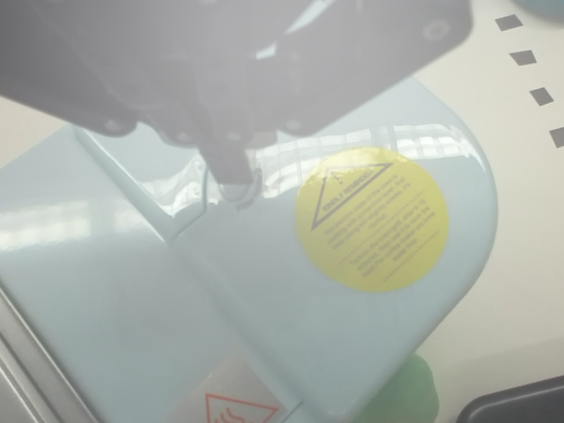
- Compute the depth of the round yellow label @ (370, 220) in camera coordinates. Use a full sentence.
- The scene depth at the round yellow label @ (370, 220) is 17.7 cm.
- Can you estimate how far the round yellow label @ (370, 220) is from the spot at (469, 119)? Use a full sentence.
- The spot at (469, 119) and the round yellow label @ (370, 220) are 32.3 cm apart.
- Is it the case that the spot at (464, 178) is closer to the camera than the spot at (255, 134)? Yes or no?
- No.
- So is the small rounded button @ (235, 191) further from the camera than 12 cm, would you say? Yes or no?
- Yes.
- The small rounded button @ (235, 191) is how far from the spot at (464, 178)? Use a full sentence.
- The vector from the spot at (464, 178) to the small rounded button @ (235, 191) has a length of 9.8 cm.
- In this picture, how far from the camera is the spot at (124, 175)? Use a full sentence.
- The scene depth at the spot at (124, 175) is 19.1 cm.
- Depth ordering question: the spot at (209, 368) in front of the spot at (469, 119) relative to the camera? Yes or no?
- Yes.
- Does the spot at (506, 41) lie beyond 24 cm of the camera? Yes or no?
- Yes.
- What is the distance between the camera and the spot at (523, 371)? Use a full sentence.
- The z-distance from the camera to the spot at (523, 371) is 34.6 cm.
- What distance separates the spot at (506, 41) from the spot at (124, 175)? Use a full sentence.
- Going straight from the spot at (506, 41) to the spot at (124, 175) covers 46.5 cm.
